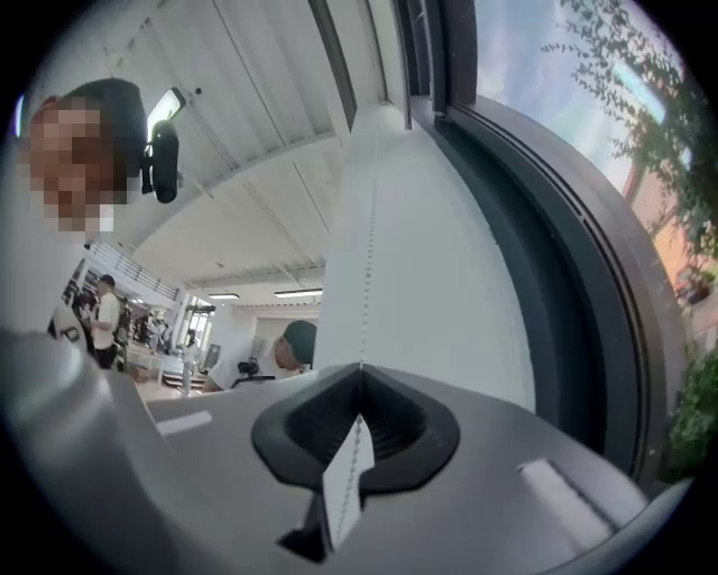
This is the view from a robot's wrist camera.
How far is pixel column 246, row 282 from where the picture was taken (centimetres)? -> Approximately 331.8 centimetres.
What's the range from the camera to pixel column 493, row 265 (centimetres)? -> I'd say 18.5 centimetres.
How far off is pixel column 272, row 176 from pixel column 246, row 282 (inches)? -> I'd say 106.6 inches.
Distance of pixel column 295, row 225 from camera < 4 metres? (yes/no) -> yes
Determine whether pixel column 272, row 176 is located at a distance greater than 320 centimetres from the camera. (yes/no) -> no
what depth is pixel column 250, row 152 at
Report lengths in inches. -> I'd estimate 46.2 inches.
